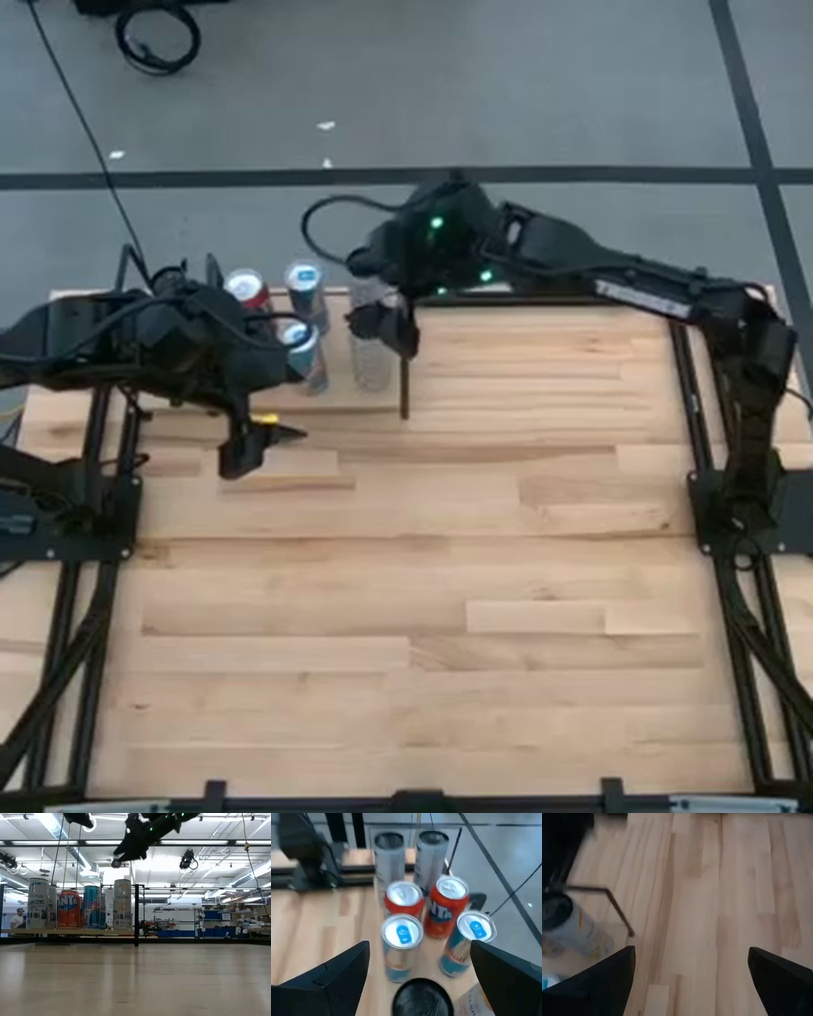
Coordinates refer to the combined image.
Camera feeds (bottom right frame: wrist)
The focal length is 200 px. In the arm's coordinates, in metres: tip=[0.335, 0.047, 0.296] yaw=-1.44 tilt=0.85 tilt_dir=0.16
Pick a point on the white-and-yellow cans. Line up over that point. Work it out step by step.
White-and-yellow cans: pixel (563, 918)
Spot straight below the gripper: (690, 1008)
Gap right in the image ≈ -0.153 m
Gap up in the image ≈ 0.082 m
Image right, in the arm's axes = (cos(yaw), sin(yaw)) = (cos(-1.44), sin(-1.44)) = (0.130, -0.991)
Image up, in the arm's axes = (-sin(yaw), cos(yaw)) = (0.991, 0.130)
Move = gap right × image right + gap up × image up = -0.153 × (0.130, -0.991) + 0.082 × (0.991, 0.130) = (0.061, 0.162) m
Target = tip + move = (0.335, 0.047) + (0.061, 0.162) = (0.396, 0.209) m
Length of the move = √(0.061² + 0.162²) = 0.173 m
Lined up before moving (within 0.02 m)? 0.173 ≥ 0.02, so no
